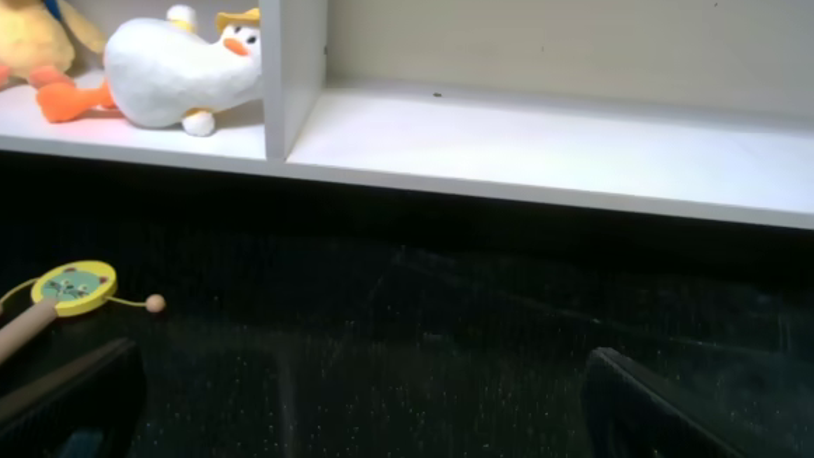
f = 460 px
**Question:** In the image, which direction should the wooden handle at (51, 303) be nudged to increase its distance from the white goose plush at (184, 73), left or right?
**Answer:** left

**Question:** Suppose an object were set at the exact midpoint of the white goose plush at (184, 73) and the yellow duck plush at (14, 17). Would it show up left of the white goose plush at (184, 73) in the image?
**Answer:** yes

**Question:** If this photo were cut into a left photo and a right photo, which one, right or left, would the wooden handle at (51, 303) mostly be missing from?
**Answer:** right

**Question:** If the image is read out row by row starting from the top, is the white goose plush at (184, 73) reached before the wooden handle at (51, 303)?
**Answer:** yes

